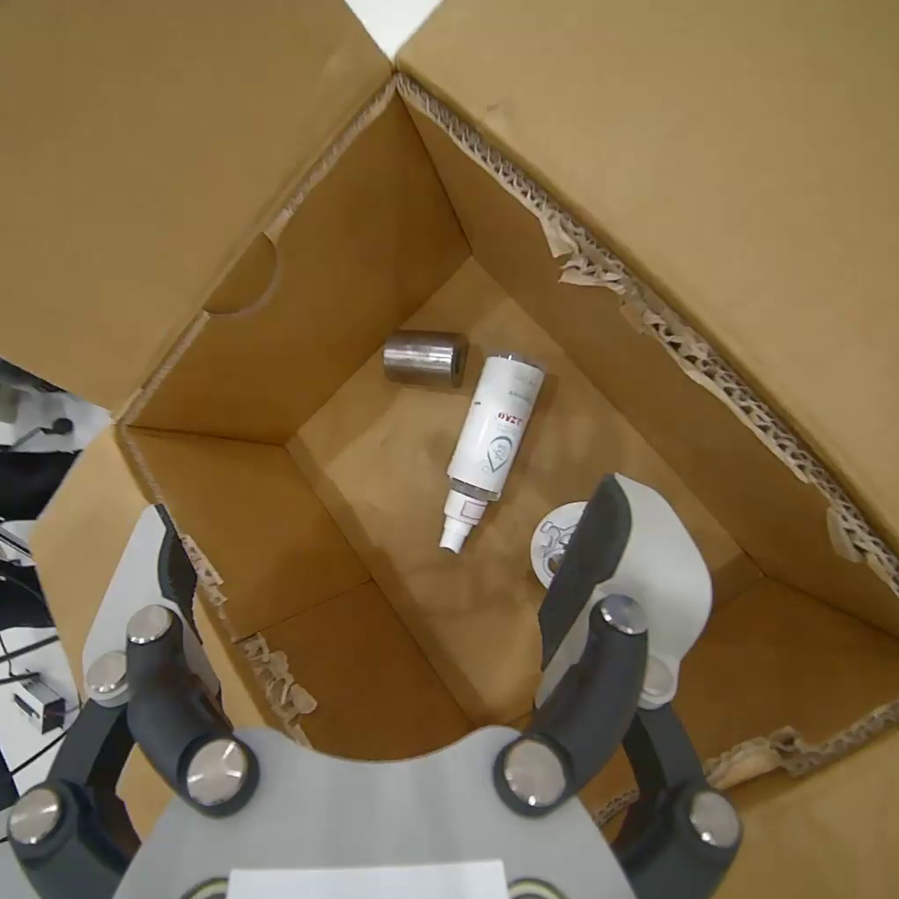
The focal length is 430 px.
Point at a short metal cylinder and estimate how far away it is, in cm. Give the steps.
Position in the image: (423, 359)
Edges: (381, 351), (465, 364)
Size in pixels = sqrt((465 - 381)^2 + (364 - 351)^2) = 85 px
Physical size: about 6.1 cm
Distance from the camera = focal length * physical size / size in pixels = 430 * 6.1 / 85 = 30.9 cm
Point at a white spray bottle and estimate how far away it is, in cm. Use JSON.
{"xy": [492, 434], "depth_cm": 26.9}
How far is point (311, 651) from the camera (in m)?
0.243
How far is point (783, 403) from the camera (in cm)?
12.0
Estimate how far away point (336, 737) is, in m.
0.217
